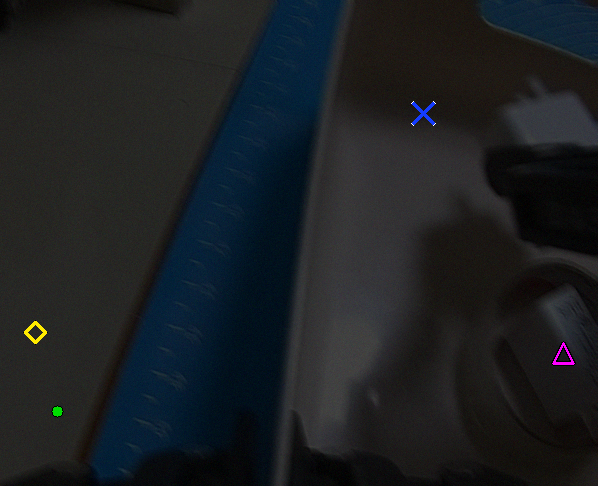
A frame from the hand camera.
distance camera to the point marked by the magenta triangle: 20.3 cm.
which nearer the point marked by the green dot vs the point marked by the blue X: The point marked by the blue X.
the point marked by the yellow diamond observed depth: 65.6 cm.
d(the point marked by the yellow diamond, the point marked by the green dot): 10.5 cm.
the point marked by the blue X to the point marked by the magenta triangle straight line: 14.1 cm.
